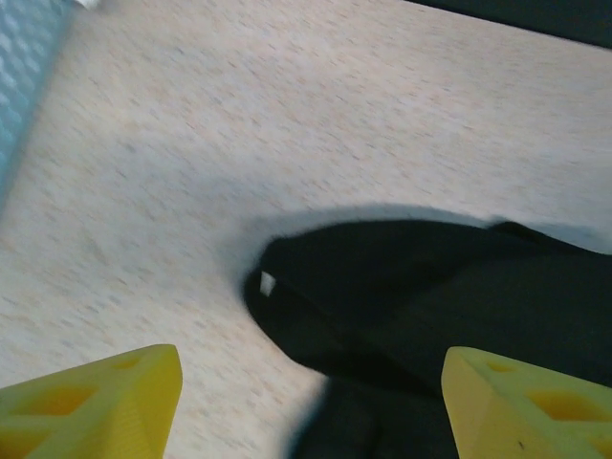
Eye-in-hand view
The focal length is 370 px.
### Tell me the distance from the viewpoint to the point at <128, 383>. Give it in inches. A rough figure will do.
3 inches

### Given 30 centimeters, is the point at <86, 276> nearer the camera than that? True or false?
true

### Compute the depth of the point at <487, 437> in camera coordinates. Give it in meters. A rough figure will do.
0.07 meters

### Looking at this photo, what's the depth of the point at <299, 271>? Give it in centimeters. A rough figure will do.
22 centimeters

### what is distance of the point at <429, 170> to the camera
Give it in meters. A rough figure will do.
0.31 meters

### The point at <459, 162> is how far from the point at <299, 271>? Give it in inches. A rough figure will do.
7 inches

